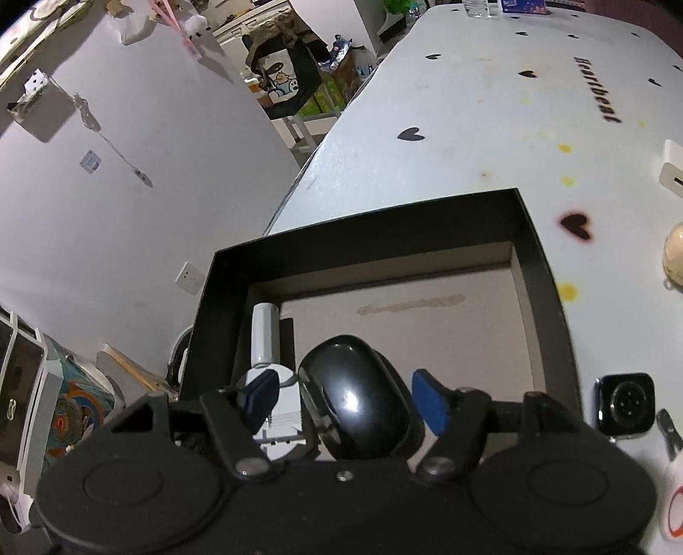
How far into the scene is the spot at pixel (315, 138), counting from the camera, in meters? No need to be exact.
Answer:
Roughly 1.67 meters.
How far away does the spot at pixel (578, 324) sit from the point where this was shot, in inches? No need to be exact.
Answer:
The spot at pixel (578, 324) sits about 6 inches away.
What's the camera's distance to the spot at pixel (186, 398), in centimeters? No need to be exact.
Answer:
About 16 centimeters from the camera.
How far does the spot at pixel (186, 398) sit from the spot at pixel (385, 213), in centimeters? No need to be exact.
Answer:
It's about 15 centimeters.
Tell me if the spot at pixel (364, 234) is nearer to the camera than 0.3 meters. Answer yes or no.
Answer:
yes
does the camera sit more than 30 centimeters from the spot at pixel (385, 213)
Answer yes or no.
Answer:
no
